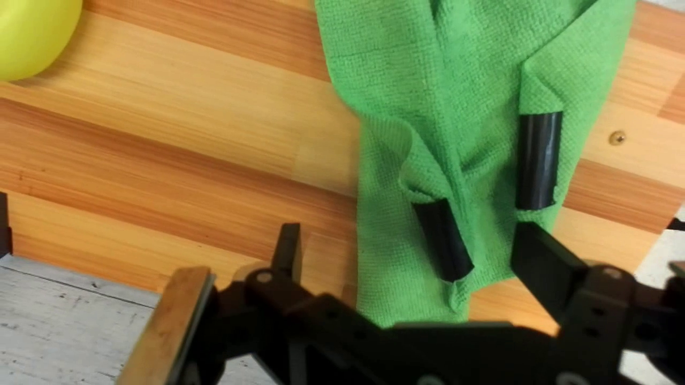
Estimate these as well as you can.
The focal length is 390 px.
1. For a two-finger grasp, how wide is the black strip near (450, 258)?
My estimate is 0.016 m.
